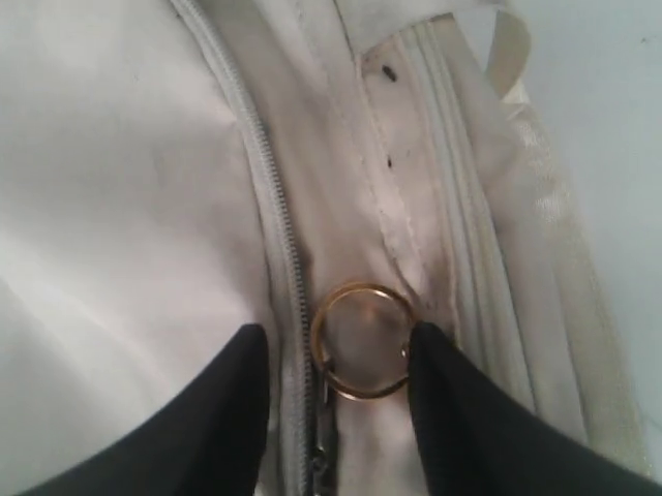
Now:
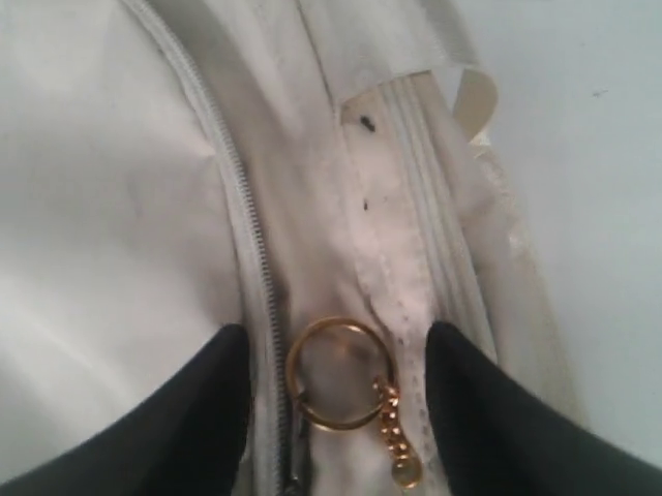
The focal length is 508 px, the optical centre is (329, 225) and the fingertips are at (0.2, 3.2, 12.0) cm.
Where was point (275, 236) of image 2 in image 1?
[299, 199]
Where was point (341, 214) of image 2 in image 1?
[364, 173]
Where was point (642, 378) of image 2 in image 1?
out of view
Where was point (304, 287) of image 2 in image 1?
[329, 250]
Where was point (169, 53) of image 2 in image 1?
[186, 16]
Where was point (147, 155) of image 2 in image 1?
[169, 121]
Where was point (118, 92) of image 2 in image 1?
[138, 60]
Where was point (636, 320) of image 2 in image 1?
out of view
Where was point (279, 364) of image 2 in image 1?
[305, 331]
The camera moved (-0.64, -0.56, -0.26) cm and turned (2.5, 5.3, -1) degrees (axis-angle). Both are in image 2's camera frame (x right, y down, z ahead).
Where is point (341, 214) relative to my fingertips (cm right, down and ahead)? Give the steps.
Match in image 1: (364, 173)
Lens distortion: small
With the camera's turn undone = (364, 173) rotated by (-2.5, -5.3, 1) degrees = (318, 196)
Shift in x = 318 - 341 = -23 px
Pixels from centre = 318 - 329 = -11 px
Depth = (focal length × move right - pixels from centre × move ahead) / shift = (508 × (-0.64) - (-11) × (-0.26)) / (-23) = (-325.12 - 2.86) / (-23) = -327.98 / (-23) = 14.3 cm
Right of the camera = (x - centre x) × depth / focal length = (341 - 329) × 14.3 / 508 = 0.3 cm
Down from the camera = (y - centre y) × depth / focal length = (214 - 225) × 14.3 / 508 = -0.3 cm
Offset = (right, down, depth) - fingertips = (0.3, -0.3, 14.3) - (0.2, 3.2, 12.0) = (0.1, -3.5, 2.3) cm
Would closing now pinch that exact spot? no
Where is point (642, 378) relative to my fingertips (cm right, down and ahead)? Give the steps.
Match in image 1: out of view, so can't triangulate
Estimated depth ≈ 20.6 cm
Right of the camera ≈ 12.5 cm
Down from the camera ≈ 6.1 cm
Offset = (right, down, depth) - fingertips = (12.5, 6.1, 20.6) - (0.2, 3.2, 12.0) = (12.3, 2.9, 8.6) cm
Would closing now pinch that exact spot? no
